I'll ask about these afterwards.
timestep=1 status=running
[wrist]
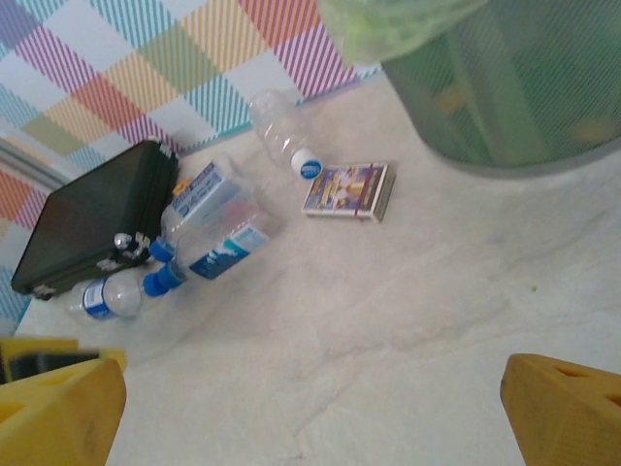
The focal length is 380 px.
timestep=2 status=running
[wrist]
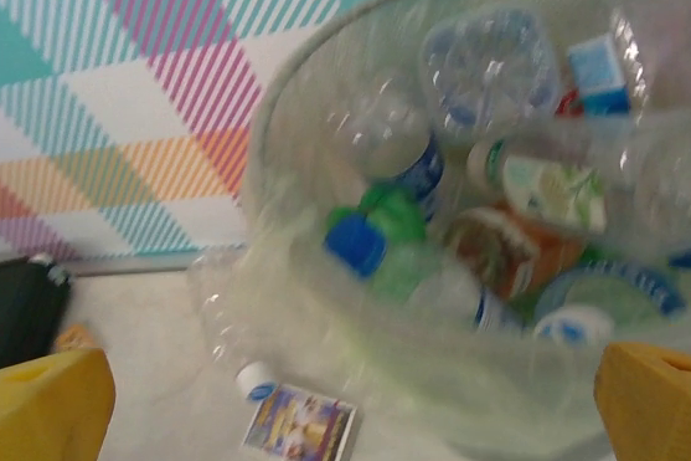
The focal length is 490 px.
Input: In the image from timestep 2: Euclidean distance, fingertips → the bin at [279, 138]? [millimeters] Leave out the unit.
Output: 176
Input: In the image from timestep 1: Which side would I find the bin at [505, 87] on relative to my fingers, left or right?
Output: right
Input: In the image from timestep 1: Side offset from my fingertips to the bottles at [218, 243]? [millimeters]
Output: 97 to the left
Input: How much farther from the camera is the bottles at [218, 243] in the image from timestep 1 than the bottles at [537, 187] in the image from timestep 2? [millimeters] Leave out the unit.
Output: 164
